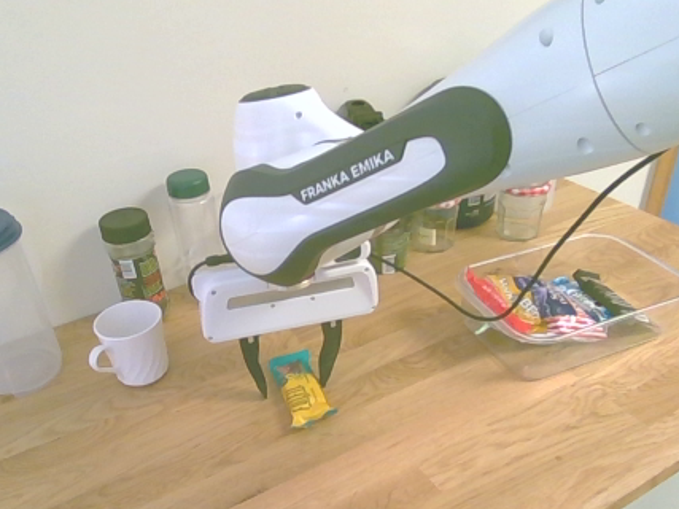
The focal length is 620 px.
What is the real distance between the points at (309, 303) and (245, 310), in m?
0.070
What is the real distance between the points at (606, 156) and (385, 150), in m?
0.130
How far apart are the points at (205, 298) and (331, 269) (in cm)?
13.5
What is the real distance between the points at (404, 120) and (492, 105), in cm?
5.3
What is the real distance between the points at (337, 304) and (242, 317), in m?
0.107
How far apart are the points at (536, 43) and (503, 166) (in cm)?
6.8
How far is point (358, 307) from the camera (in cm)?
70.5
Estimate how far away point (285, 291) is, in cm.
67.3
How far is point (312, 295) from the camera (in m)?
0.681
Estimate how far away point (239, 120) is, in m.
0.567
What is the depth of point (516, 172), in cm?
37.6
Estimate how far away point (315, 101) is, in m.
0.556
